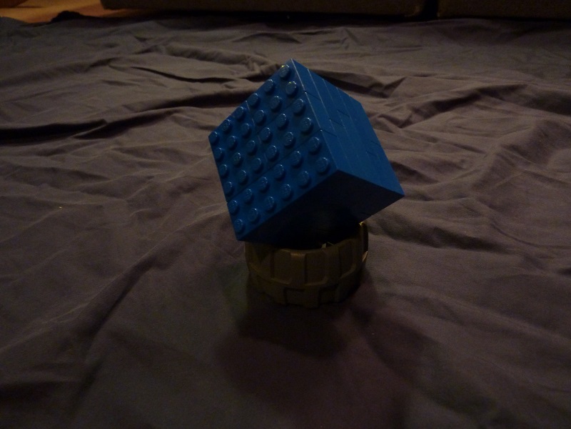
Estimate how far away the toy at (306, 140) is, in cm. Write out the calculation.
Edge pixels: (284, 64), (360, 223)
Actual size: about 7.1 cm
Apparent size = sqrt((360 - 284)^2 + (223 - 64)^2) = 176 px
Focal length: about 410 px
Depth = focal length * actual size / apparent size = 410 * 7.1 / 176 = 16.5 cm
